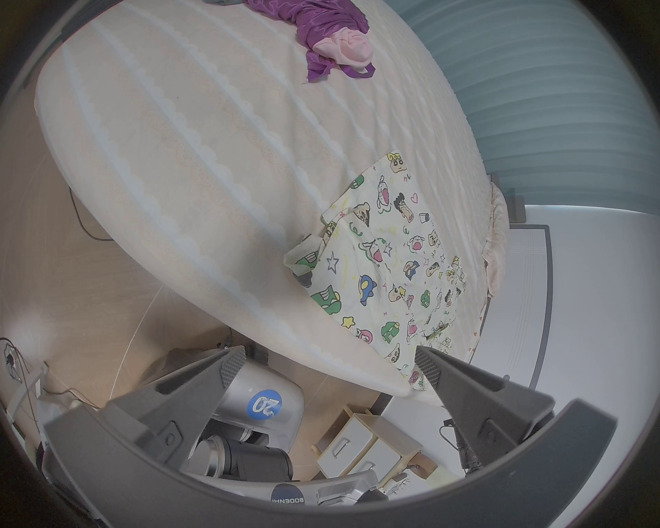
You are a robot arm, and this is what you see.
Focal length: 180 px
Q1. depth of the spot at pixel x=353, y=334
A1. 26.7 cm or so.

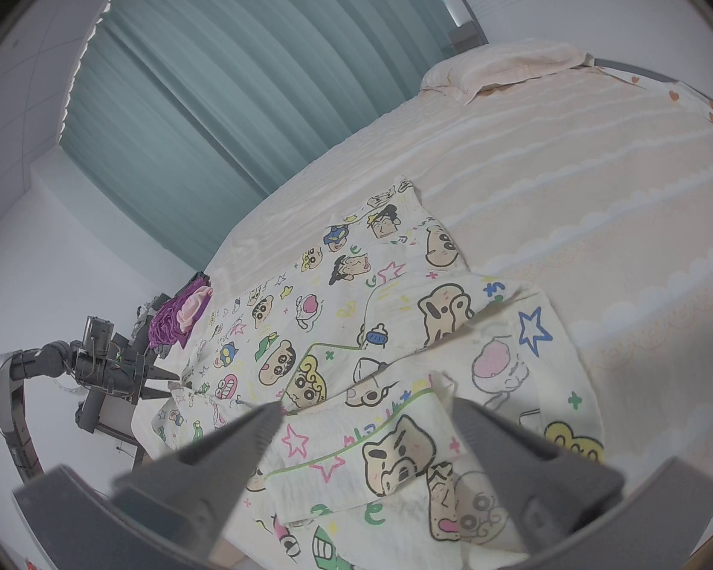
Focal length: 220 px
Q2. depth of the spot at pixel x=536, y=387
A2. 8.9 cm or so.

